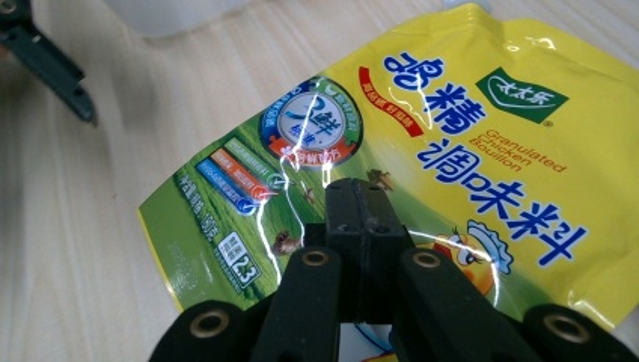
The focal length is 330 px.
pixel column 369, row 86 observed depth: 6.0 inches.
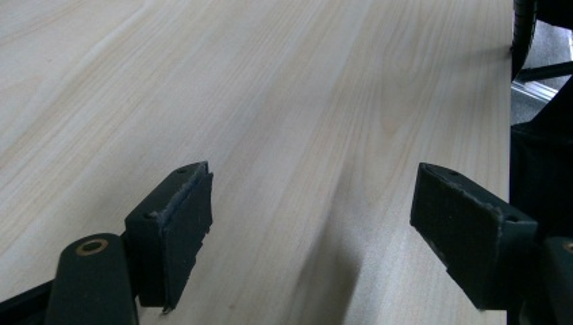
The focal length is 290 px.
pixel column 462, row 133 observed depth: 6.4 inches.
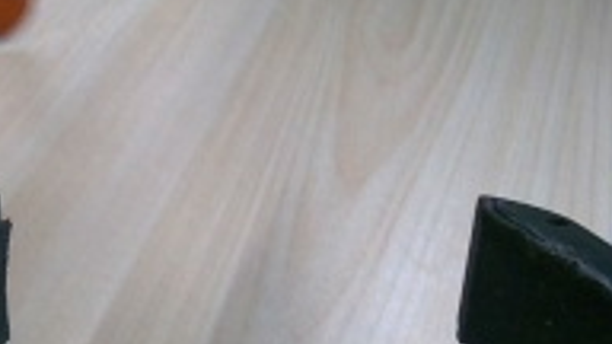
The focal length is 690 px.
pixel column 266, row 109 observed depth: 7.0 inches.
